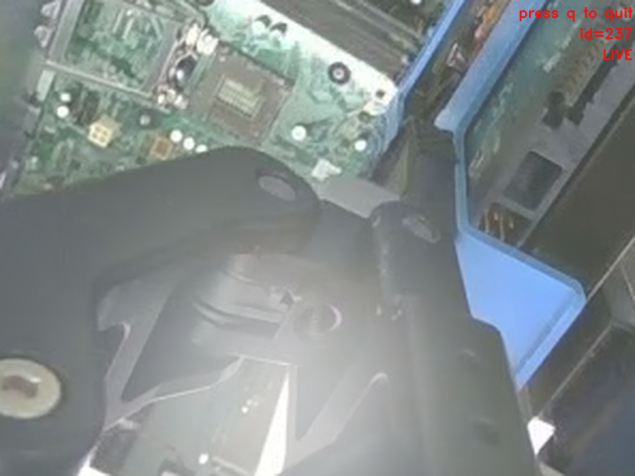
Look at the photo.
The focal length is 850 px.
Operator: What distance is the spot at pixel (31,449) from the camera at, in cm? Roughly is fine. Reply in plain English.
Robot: The camera is separated from the spot at pixel (31,449) by 7 centimetres.
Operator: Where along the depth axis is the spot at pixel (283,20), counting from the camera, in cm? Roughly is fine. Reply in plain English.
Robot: Measured from the camera, the spot at pixel (283,20) is 42 centimetres away.
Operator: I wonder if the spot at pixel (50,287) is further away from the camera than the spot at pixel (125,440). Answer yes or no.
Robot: No.
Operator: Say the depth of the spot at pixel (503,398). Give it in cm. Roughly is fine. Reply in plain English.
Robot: From the viewpoint of this photo, the spot at pixel (503,398) is 8 centimetres away.
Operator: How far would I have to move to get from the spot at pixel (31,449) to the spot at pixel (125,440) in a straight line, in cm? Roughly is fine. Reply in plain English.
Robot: Measured in 3D, the distance from the spot at pixel (31,449) to the spot at pixel (125,440) is 33 centimetres.
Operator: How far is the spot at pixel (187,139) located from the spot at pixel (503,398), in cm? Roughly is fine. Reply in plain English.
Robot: The Euclidean distance from the spot at pixel (187,139) to the spot at pixel (503,398) measures 39 centimetres.
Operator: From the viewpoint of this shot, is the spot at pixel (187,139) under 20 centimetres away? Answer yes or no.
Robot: No.
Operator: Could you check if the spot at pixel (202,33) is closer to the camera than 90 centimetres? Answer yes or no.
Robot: Yes.
